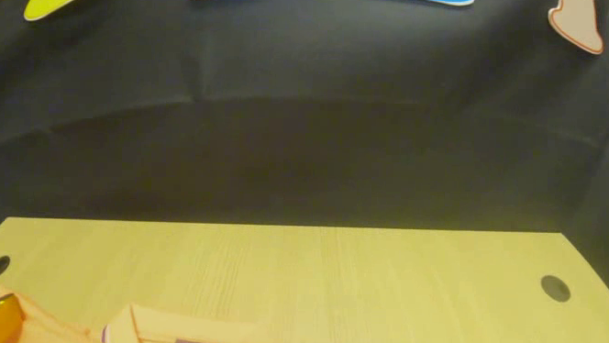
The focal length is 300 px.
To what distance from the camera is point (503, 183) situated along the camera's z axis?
366mm

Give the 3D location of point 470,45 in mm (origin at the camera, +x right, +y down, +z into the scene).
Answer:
(199, -199, 299)

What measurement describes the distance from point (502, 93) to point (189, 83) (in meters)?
0.400

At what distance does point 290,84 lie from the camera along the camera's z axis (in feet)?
1.110

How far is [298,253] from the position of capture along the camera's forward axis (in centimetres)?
32.4

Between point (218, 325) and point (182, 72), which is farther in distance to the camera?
point (182, 72)

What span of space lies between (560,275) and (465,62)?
36.2 centimetres

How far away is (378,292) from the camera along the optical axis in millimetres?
268

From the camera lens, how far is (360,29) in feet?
1.010

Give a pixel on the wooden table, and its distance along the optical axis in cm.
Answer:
(382, 283), 27.9 cm

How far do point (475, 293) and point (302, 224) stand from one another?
250mm

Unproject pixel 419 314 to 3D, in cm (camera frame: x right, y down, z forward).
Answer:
(11.3, 15.4, 23.9)

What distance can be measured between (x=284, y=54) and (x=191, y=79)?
0.118 meters

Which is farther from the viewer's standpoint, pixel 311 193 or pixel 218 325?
pixel 311 193

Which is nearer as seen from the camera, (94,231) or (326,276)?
(326,276)

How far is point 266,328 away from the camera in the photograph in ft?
0.731

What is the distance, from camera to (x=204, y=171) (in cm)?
38.0

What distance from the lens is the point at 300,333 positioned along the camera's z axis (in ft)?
0.720
